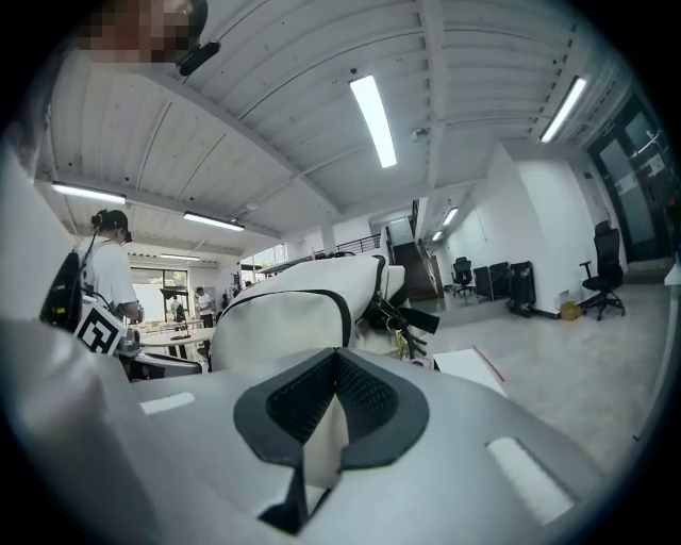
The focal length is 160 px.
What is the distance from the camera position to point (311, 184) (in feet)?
7.899

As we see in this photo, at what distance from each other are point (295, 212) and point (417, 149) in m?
2.660

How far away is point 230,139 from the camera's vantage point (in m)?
1.346

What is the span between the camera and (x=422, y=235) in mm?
4907

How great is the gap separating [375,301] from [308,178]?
269.4 centimetres

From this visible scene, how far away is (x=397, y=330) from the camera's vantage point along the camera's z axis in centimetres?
18.5

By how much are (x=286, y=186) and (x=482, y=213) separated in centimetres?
411.3

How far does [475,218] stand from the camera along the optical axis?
3.113 metres

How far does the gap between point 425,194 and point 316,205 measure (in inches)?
89.84

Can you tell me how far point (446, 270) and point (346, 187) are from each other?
392.0cm

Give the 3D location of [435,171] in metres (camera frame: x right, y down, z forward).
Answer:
(1.647, -1.670, 2.222)

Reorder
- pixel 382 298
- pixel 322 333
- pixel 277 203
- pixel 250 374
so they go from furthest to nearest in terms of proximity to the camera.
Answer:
pixel 277 203
pixel 382 298
pixel 322 333
pixel 250 374

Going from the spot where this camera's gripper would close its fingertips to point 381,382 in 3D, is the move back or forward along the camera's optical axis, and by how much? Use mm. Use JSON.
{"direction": "back", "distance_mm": 35}

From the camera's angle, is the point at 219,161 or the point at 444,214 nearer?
the point at 219,161

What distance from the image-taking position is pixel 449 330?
239.5 cm

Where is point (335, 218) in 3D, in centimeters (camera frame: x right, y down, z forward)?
(-7.0, -119.5, 361.1)

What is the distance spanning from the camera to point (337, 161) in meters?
2.130

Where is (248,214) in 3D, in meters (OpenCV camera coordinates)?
(-1.917, -1.184, 3.039)

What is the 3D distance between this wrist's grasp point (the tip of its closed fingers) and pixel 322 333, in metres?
0.050

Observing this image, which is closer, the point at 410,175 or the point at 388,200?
the point at 410,175

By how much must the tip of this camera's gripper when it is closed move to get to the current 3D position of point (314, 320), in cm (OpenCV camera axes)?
(-1.9, 0.2, 6.1)

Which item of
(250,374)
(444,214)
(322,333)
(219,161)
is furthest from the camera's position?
(444,214)

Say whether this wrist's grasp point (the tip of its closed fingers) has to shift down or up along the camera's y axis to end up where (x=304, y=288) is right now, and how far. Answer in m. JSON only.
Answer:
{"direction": "up", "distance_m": 0.027}

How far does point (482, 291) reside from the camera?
106.06 inches

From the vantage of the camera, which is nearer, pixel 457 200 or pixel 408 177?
pixel 408 177

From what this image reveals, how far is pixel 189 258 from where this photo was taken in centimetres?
376.3

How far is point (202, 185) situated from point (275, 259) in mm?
2838
